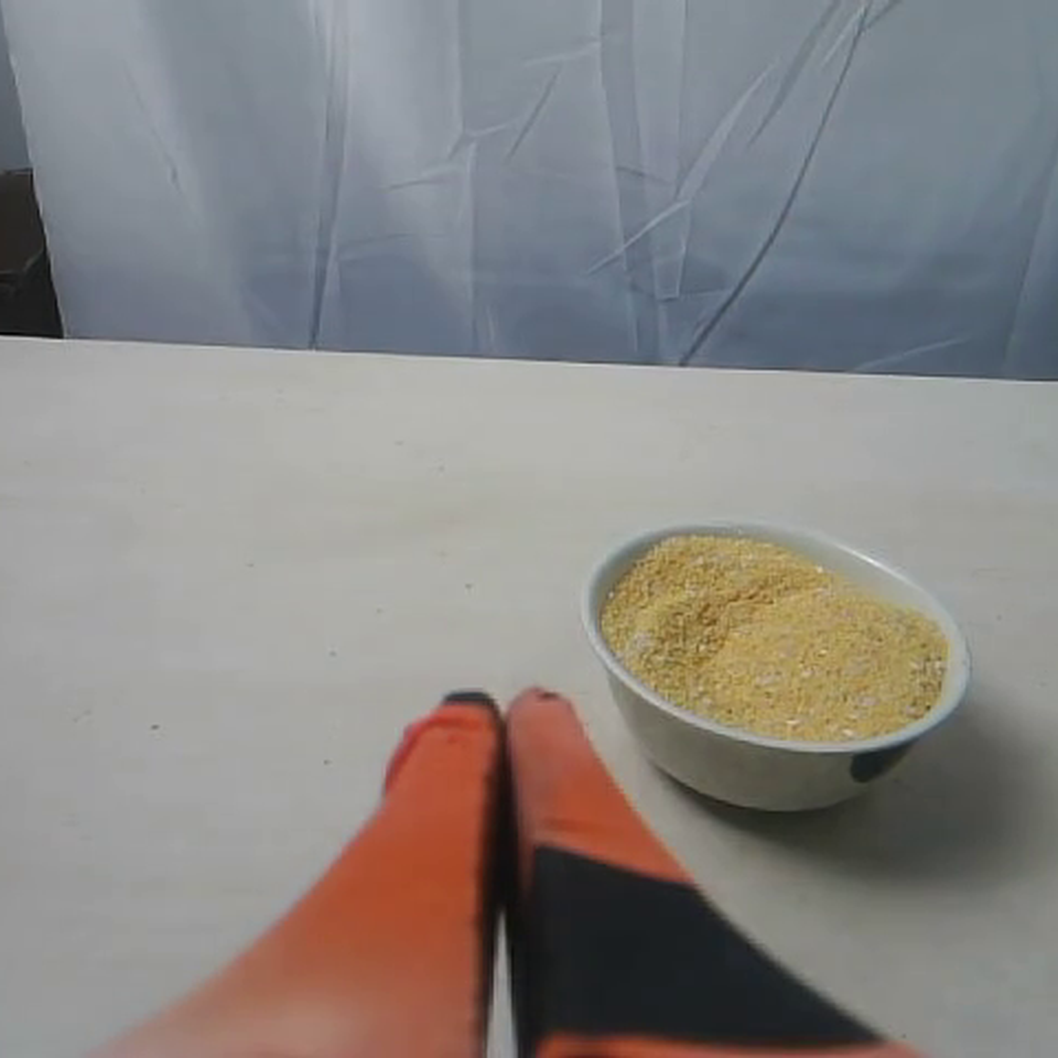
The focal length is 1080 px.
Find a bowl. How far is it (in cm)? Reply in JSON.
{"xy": [748, 770], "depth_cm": 32.5}
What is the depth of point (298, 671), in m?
0.418
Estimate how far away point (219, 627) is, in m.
0.441
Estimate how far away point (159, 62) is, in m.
0.729
